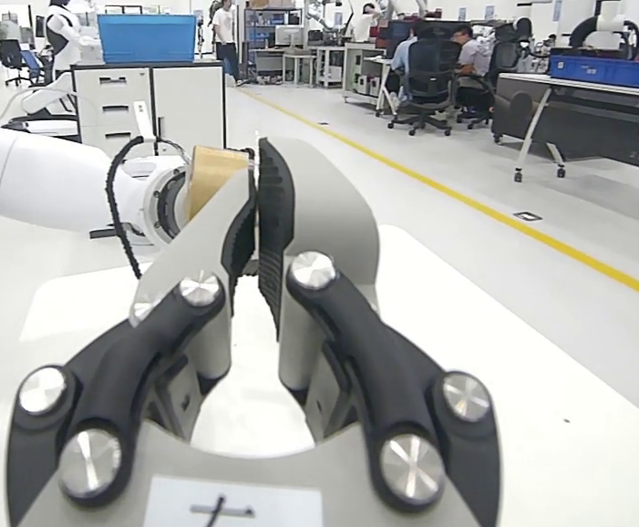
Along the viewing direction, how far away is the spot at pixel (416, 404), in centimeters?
Approx. 7 cm.
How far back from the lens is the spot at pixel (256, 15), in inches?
Approx. 220 in.
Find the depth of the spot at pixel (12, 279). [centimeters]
Approx. 162 cm.
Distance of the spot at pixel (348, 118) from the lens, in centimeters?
Approx. 510 cm.
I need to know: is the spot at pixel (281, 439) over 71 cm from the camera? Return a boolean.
False
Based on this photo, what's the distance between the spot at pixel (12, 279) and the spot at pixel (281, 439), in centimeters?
Approx. 171 cm.
